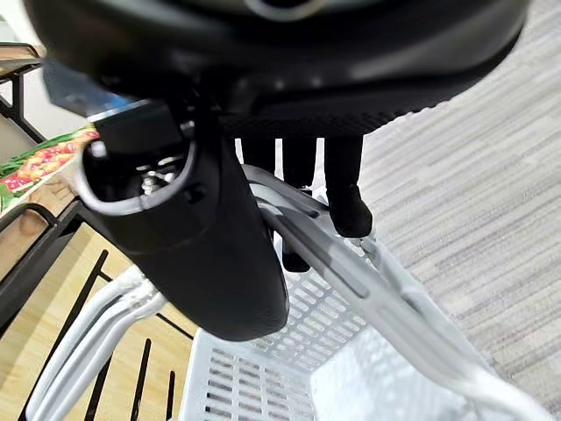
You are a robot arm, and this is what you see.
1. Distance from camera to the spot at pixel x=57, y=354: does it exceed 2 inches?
Yes
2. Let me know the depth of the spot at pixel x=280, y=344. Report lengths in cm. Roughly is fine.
Around 33 centimeters
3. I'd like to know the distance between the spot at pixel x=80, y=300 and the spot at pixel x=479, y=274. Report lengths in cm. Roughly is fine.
Around 88 centimeters
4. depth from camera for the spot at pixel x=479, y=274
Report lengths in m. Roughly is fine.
Around 0.62 meters
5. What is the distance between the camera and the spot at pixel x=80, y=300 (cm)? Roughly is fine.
Around 53 centimeters
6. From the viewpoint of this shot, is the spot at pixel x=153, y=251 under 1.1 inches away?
No
